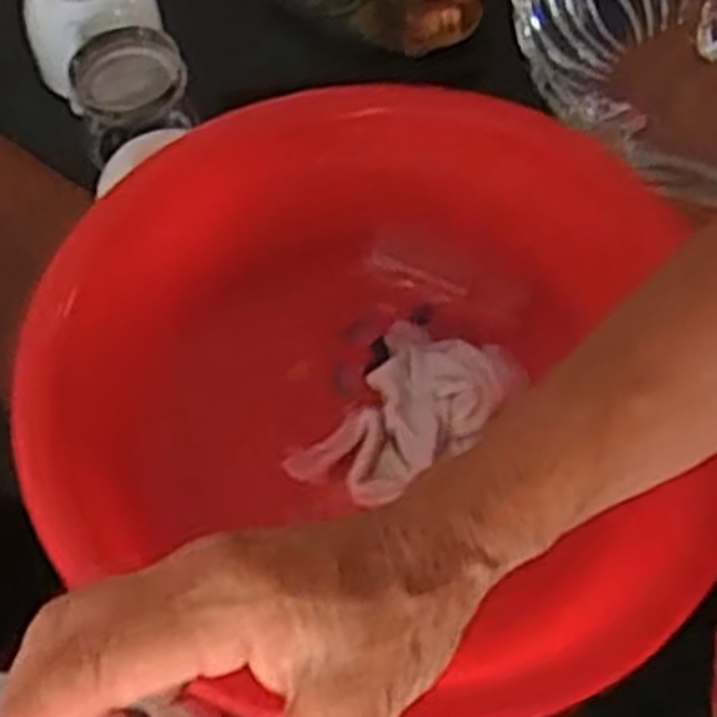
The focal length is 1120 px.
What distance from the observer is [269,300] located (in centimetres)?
55.4

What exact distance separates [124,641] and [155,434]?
0.261 metres

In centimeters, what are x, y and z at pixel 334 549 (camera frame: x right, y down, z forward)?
(-0.6, 5.1, 30.7)

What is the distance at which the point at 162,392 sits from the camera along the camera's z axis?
1.781 feet

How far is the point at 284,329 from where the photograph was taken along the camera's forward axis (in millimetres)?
558

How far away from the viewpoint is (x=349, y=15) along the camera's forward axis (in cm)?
70.5

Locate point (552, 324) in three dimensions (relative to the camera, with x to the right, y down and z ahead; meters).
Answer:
(0.095, -0.017, 0.547)

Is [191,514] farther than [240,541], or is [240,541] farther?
[191,514]

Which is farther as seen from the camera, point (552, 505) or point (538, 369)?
point (538, 369)

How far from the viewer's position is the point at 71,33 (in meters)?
0.634

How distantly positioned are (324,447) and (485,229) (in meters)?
0.133

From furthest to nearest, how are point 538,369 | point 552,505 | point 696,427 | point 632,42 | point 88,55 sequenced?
point 632,42 → point 88,55 → point 538,369 → point 696,427 → point 552,505

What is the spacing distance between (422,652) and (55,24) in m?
0.460

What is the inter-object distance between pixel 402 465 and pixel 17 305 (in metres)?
0.226

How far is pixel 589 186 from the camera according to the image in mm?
541

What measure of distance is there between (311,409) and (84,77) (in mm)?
226

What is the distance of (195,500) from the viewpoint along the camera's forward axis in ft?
1.800

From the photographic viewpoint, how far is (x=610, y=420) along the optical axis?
0.347 m

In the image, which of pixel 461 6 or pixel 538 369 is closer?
pixel 538 369

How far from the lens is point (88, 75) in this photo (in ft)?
2.028

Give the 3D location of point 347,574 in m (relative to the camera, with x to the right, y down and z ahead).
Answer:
(-0.003, 0.057, 0.302)

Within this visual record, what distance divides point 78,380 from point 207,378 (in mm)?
61

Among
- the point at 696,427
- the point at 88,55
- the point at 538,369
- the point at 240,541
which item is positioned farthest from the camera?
the point at 88,55
